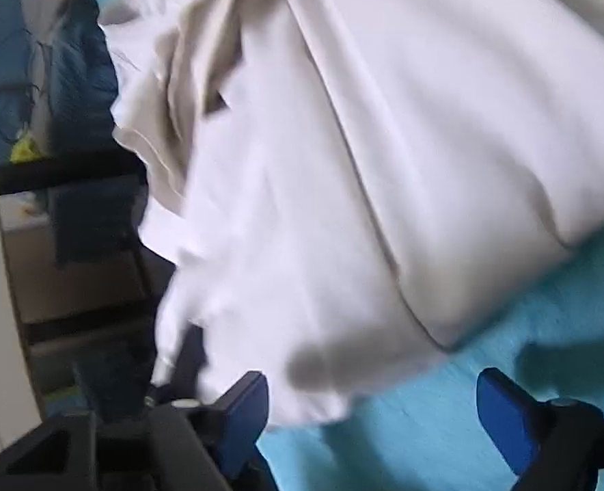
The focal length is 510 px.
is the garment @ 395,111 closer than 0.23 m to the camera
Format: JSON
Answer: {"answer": true}
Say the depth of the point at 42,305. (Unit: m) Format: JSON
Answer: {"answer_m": 1.555}
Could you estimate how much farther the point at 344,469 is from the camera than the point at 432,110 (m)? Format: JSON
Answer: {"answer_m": 0.149}
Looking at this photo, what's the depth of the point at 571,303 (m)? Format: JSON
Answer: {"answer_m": 0.147}
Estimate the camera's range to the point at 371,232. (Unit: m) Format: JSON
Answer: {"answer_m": 0.147}
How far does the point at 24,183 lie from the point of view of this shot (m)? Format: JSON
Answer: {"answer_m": 0.884}
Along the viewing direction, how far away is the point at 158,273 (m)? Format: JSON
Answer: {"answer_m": 1.885}
